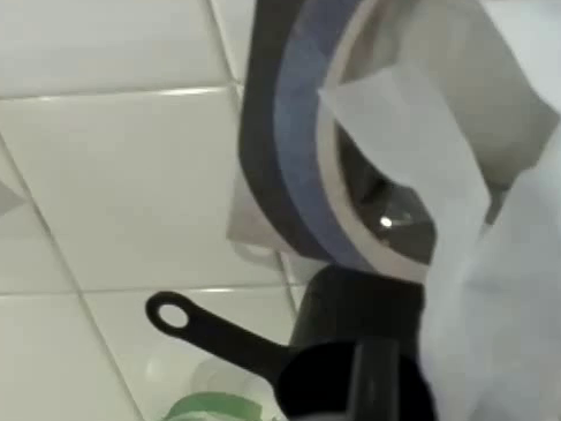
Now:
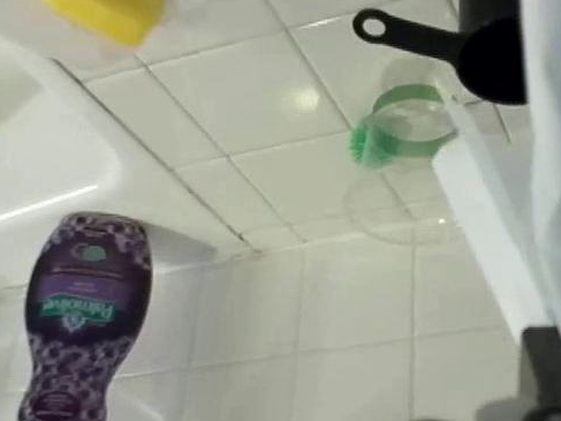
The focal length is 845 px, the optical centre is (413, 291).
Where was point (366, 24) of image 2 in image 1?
[164, 310]
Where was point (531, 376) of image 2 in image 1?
on the gripper
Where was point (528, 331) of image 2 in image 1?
moved
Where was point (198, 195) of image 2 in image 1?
out of view
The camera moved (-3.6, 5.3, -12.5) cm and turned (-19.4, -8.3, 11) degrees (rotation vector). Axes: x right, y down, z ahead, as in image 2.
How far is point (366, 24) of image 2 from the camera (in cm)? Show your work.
Match in image 1: (164, 310)
Lens distortion: small
With the camera's turn undone = (164, 310) rotated by (19.4, 8.3, -11) degrees = (266, 57)
Shift in x = 266 - 366 = -100 px
Pixels from centre = 266 - 413 = -147 px
Depth = (focal length · move right - pixels from centre · move ahead) / shift = (845 · (-3.6) - (-147) · (-12.5)) / (-100) = (-3042 - 1837.5) / (-100) = -4879.5 / (-100) = 48.8 cm
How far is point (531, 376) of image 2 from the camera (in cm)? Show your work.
Match in image 1: it moves with the camera, so can't triangulate
Estimated depth ≈ 15.2 cm
